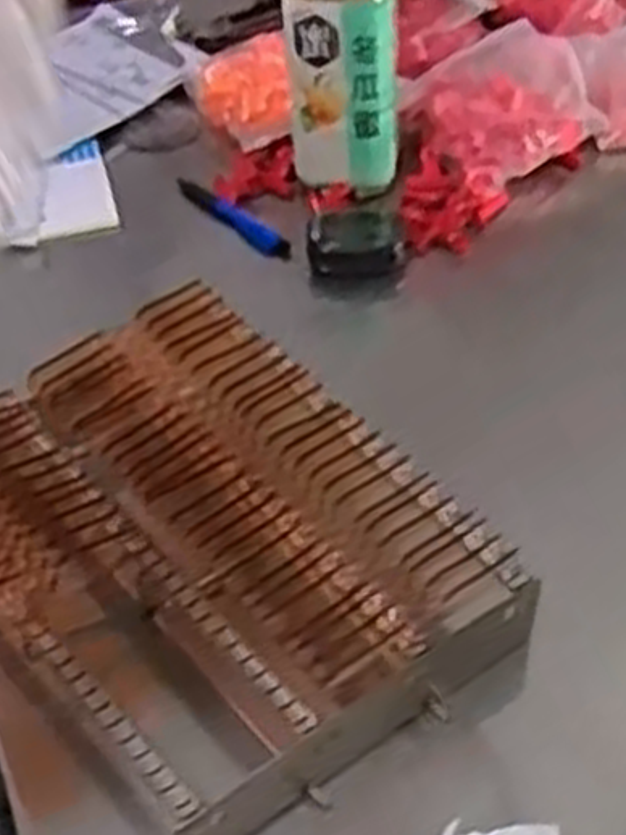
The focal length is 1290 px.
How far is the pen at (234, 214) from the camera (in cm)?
100.3
